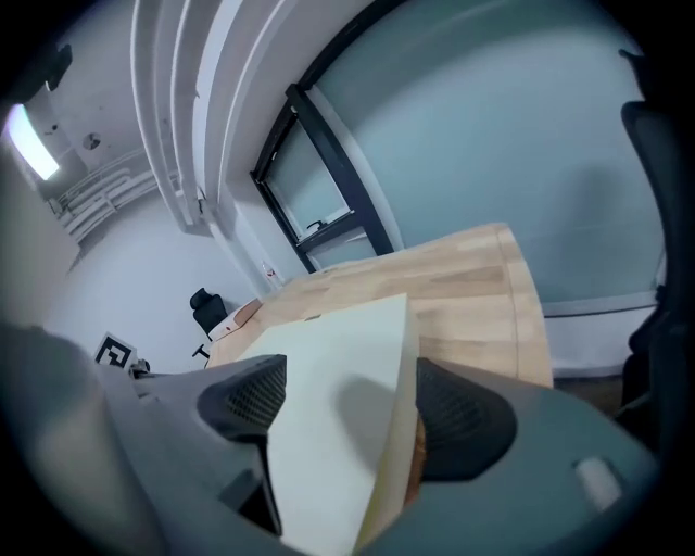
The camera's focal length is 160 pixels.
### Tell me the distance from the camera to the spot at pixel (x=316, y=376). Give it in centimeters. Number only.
15.1

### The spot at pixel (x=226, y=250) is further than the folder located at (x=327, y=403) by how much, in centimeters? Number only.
156.5

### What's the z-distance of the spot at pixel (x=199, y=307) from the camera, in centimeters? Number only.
167.8

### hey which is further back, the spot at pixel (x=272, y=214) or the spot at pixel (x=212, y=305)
spot at pixel (x=212, y=305)

